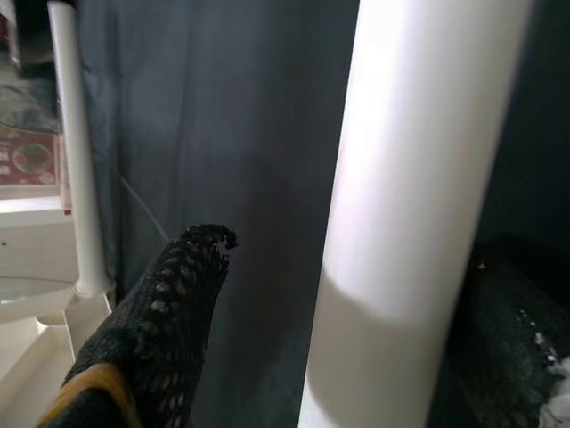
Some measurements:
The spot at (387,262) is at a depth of 2.7 in.
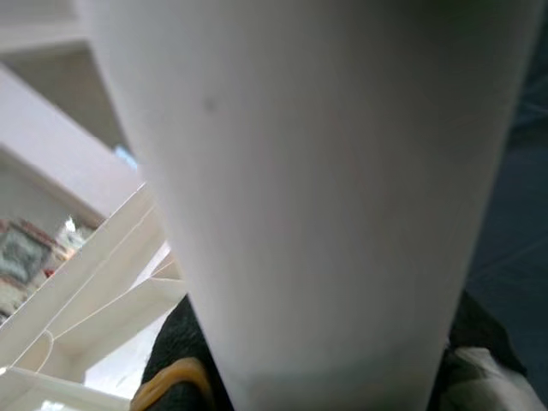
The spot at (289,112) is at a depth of 1.9 in.
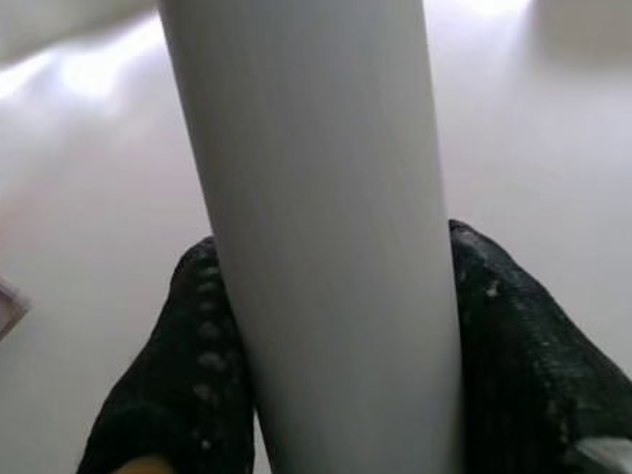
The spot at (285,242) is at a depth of 2.4 in.
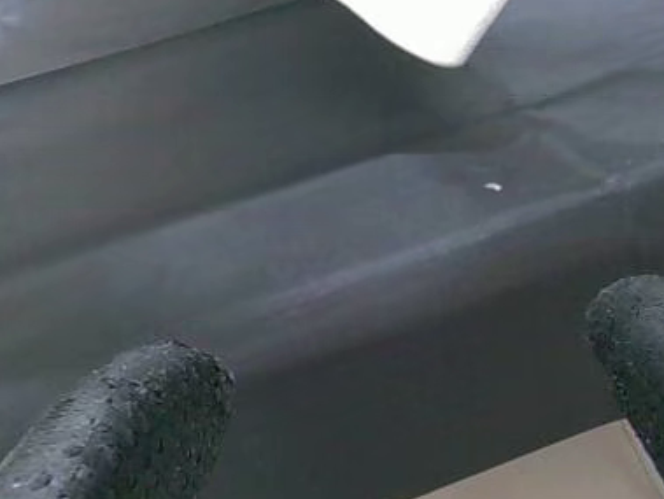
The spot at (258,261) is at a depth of 9.9 in.
